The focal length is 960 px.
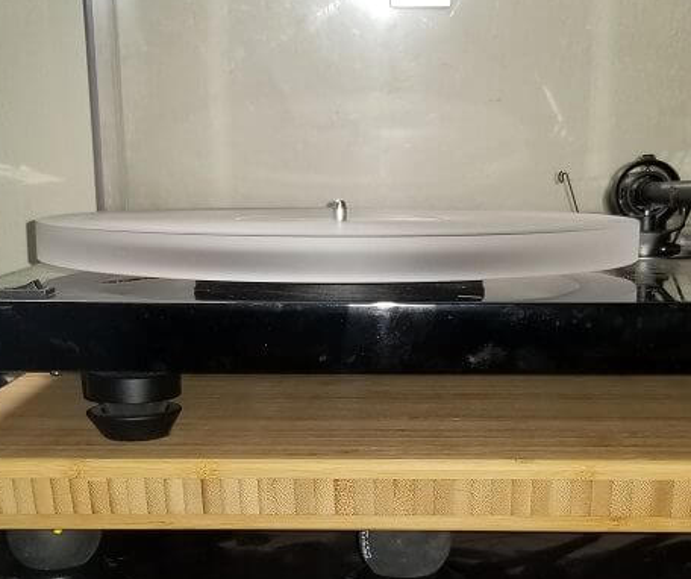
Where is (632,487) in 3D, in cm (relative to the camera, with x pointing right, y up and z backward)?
(15, -10, -49)

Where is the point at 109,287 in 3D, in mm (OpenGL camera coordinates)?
(-133, 1, -545)

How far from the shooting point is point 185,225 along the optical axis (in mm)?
565

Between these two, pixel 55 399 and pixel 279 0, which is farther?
pixel 279 0

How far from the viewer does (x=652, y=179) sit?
799 mm

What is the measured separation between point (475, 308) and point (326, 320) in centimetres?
7

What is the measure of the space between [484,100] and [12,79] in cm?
45

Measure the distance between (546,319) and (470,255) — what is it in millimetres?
50

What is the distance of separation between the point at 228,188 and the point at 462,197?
0.22m

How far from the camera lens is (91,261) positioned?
0.54 metres

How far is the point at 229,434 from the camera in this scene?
543 millimetres

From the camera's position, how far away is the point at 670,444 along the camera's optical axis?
20.5 inches

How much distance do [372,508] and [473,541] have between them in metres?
0.22

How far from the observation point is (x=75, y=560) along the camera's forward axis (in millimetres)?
574

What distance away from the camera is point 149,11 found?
89cm

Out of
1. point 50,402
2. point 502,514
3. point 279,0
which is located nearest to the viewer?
point 502,514

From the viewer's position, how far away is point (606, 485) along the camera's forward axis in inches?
19.3

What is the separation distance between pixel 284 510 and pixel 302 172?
18.8 inches

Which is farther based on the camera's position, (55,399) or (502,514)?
(55,399)

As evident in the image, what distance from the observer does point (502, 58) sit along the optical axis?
89 cm

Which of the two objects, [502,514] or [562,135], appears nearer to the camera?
[502,514]

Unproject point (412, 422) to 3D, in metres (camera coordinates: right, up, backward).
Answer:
(0.04, -0.08, -0.56)

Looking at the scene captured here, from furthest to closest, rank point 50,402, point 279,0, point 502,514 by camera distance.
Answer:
point 279,0, point 50,402, point 502,514
